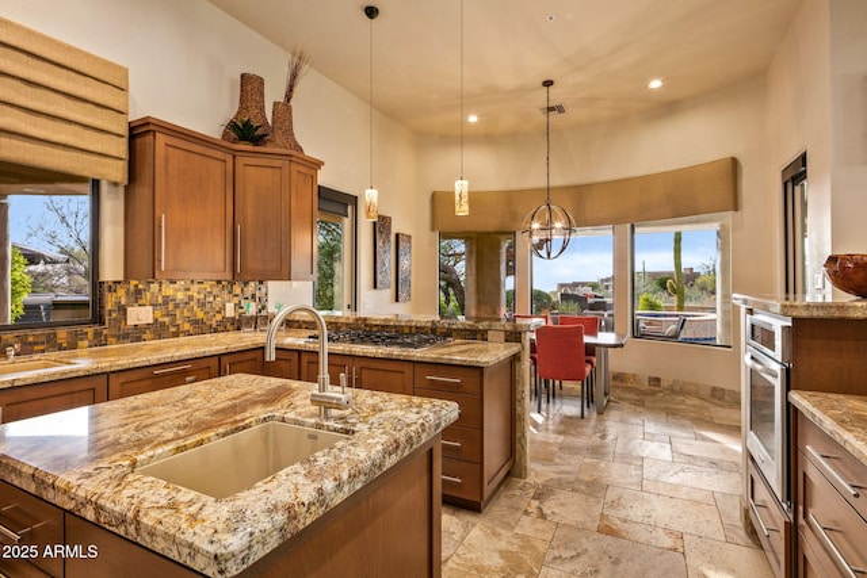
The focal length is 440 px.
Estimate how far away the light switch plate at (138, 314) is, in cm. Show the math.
Edge pixels: (126, 315), (153, 315)
Actual size ≈ 19.1 cm
Size in pixels = 153 − 126 = 27 px
Depth = focal length × actual size ÷ size in pixels = 440 × 19.1 ÷ 27 = 311.3 cm
